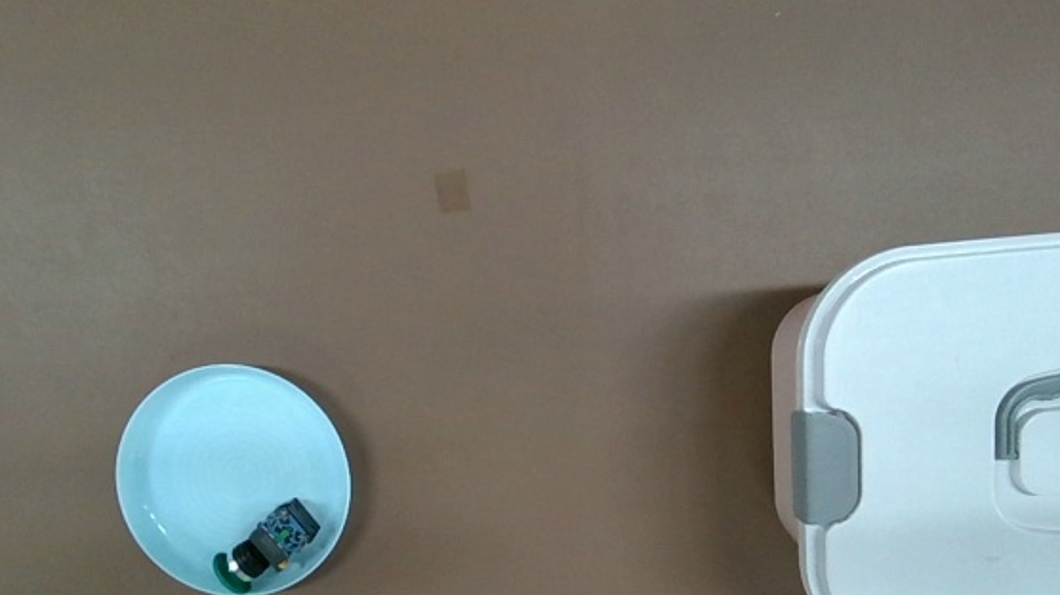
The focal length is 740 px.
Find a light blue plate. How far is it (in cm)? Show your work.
Pixel: (227, 441)
Endpoints: (149, 396), (319, 566)
Apparent size = √((319 - 149)² + (566 - 396)²) = 240 px
True size ≈ 18.5 cm
Depth = focal length × true size / apparent size = 740 × 18.5 / 240 = 57.0 cm
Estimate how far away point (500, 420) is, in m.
0.57
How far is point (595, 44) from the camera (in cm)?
53.2
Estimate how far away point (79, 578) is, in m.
0.60
